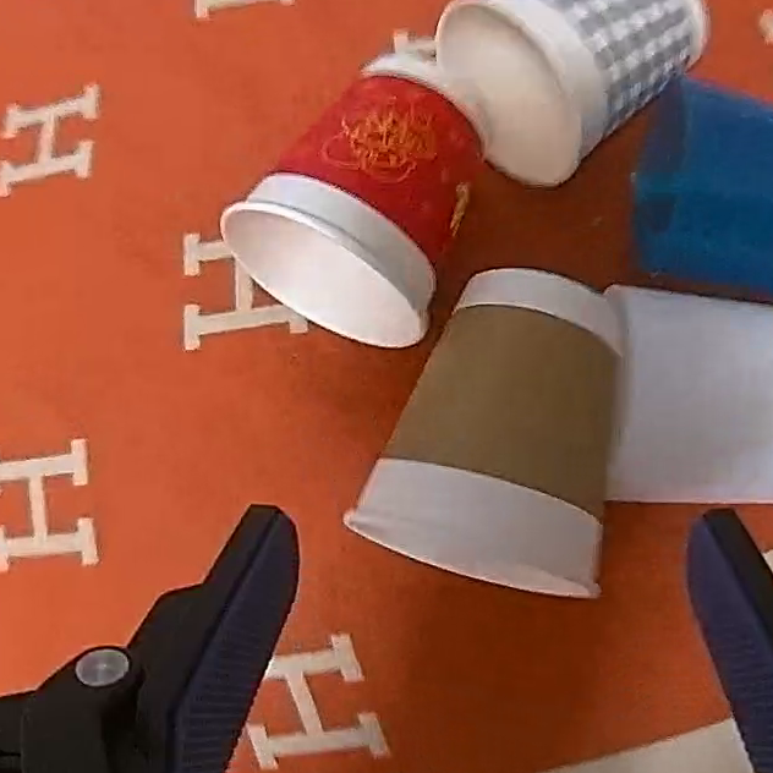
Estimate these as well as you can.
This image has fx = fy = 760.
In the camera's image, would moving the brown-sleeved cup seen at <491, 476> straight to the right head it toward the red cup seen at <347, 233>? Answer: no
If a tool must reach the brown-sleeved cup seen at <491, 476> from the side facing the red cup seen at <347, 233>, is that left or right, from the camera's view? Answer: left
